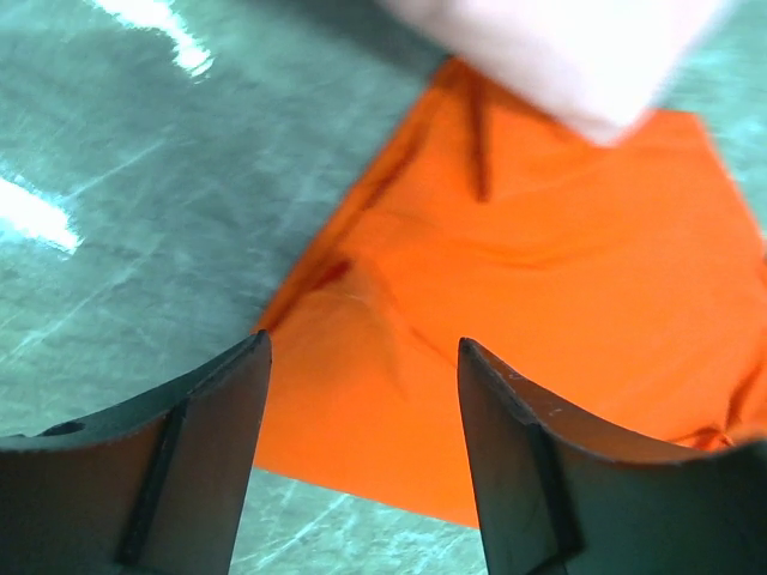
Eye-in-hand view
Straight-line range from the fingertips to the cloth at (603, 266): 9.3 inches.
